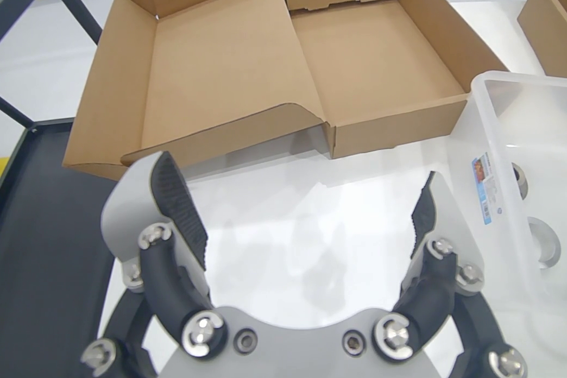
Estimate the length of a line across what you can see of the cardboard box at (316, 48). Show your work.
True size ~ 44.0 cm
Edges: (90, 70), (475, 33)
Apparent size = sqrt((475 - 90)**2 + (70 - 33)**2) = 387 px
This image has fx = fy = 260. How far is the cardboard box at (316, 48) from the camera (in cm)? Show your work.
Distance = focal length * true size / apparent size = 260 * 44.0 / 387 = 29.6 cm
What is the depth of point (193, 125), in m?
0.280
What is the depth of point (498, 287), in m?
0.191
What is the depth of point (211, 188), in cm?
29.0
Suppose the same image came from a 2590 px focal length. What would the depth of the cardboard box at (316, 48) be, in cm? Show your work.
Distance = focal length * true size / apparent size = 2590 * 44.0 / 387 = 294.5 cm
